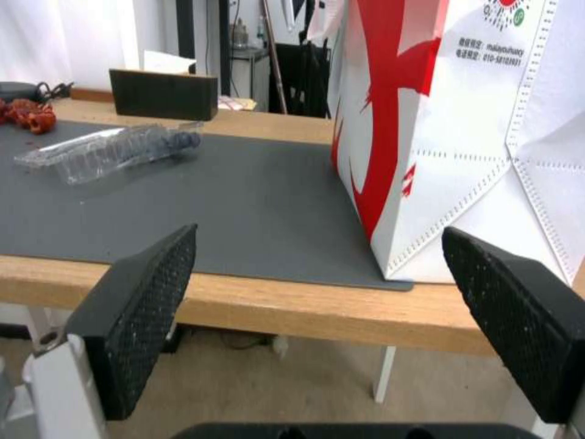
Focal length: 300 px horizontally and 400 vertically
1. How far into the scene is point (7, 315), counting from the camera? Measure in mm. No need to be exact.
1153 millimeters
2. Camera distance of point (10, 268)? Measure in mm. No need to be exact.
257 millimeters
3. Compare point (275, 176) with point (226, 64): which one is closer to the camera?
point (275, 176)
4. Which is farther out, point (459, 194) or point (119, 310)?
point (459, 194)
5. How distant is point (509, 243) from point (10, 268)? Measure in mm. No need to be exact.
447 millimeters
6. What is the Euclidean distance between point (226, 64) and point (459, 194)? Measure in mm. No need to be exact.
1382 millimeters
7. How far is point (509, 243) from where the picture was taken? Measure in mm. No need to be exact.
269 millimeters
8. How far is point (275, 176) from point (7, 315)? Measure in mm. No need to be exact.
1338 millimeters
